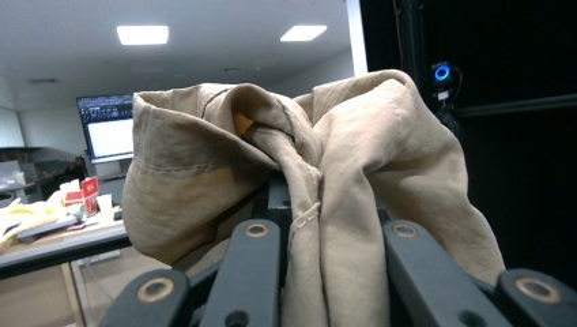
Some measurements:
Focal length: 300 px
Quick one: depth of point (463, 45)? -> Approx. 122.8 cm.
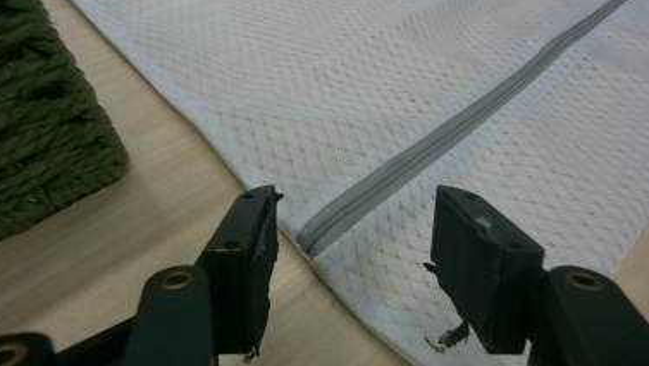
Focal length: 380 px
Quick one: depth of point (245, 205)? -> Approx. 9.0 cm.
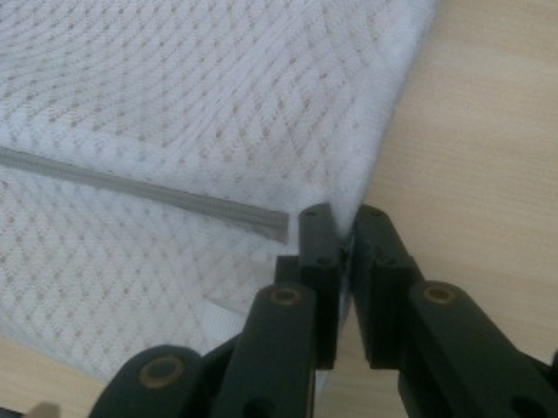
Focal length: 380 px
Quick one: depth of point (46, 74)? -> Approx. 15.3 cm.
